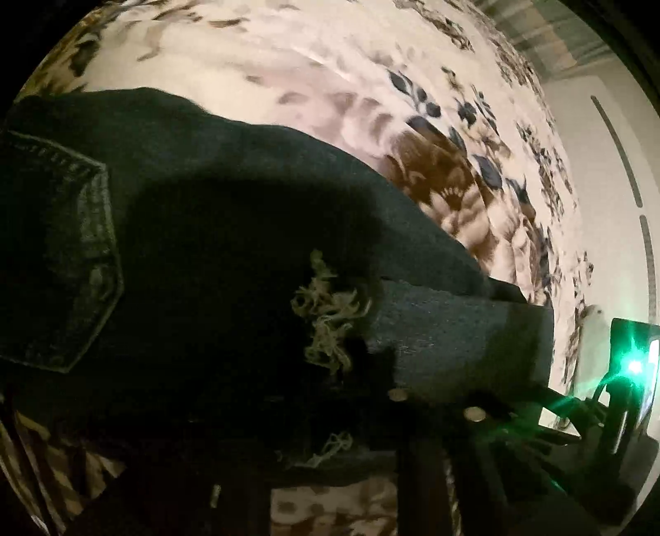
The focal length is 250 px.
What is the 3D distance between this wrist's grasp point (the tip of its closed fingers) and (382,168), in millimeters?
118

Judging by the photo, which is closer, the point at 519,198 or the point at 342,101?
the point at 342,101

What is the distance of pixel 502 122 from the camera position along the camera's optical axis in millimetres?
273

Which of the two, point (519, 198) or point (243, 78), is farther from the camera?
point (519, 198)

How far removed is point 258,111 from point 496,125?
0.337 metres

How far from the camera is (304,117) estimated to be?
0.432ft

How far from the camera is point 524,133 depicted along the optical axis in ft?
1.062

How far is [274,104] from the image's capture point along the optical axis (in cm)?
12.3

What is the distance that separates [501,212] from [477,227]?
0.060 m

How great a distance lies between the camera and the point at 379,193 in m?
0.138

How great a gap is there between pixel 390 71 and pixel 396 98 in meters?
0.047

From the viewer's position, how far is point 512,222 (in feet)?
0.736

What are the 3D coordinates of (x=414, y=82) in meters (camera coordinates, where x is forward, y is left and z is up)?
(0.185, -0.082, 0.199)

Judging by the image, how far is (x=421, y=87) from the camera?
190 millimetres

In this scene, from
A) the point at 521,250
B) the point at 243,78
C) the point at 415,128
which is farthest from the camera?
the point at 521,250

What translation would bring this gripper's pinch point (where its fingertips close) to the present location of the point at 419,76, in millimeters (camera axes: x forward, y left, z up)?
(60, -92, 251)

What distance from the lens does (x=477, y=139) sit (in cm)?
22.4

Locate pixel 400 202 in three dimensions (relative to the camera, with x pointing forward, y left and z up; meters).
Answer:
(0.145, -0.041, 0.047)

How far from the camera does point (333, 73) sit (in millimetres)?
139

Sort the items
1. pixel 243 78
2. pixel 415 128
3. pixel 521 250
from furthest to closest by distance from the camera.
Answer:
1. pixel 521 250
2. pixel 415 128
3. pixel 243 78

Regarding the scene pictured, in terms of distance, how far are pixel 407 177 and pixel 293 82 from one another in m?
0.106

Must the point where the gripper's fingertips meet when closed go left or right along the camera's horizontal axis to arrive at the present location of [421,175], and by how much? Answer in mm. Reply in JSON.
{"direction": "right", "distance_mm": 67}

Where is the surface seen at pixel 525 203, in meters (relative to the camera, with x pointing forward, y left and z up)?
(0.264, -0.270, 0.106)

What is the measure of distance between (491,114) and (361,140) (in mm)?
285

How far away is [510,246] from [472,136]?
13.1 cm

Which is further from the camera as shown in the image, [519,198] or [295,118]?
[519,198]
